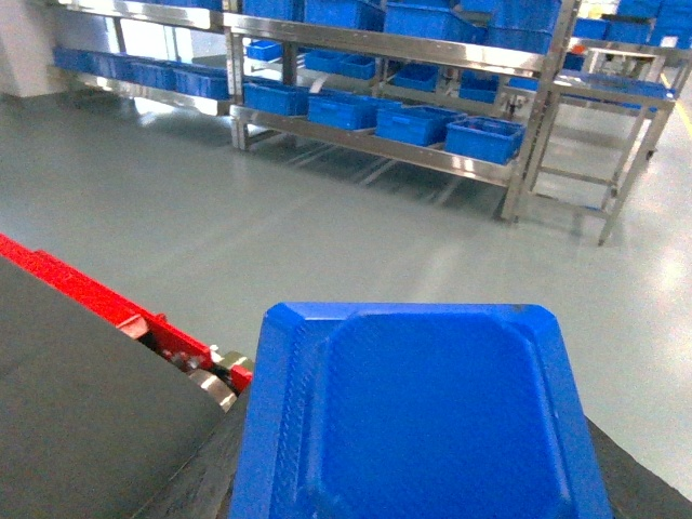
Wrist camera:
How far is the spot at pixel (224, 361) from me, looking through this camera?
Approx. 465 mm
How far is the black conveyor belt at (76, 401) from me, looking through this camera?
Approx. 386 mm
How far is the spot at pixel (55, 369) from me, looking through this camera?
Approx. 413 mm
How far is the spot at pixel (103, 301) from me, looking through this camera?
Approx. 503 mm
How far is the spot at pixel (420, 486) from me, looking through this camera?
Approx. 62 mm
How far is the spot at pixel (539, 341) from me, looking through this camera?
Approx. 72 mm
